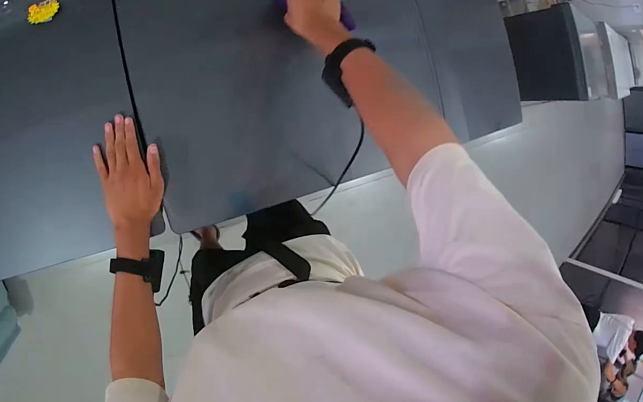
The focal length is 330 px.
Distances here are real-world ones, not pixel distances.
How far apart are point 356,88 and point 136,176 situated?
0.328m

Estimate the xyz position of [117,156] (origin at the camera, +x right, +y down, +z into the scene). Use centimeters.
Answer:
(-29.5, -6.6, 40.7)

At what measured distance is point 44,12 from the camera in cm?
31.1

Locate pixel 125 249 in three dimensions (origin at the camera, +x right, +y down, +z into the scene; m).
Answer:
(-0.278, 0.073, 0.403)

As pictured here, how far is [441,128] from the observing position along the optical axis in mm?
322

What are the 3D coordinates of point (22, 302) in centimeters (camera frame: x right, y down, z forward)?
(-130.5, 49.0, 94.9)

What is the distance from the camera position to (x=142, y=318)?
1.237 feet

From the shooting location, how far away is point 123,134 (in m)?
0.410

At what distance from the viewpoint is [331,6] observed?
432mm

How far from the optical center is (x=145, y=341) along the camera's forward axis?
36.5cm

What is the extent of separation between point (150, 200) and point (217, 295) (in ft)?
0.670

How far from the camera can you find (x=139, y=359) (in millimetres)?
344

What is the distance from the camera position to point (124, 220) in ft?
1.344

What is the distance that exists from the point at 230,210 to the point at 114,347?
28.9cm

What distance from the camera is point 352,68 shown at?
0.371 meters

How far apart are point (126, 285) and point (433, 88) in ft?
2.306
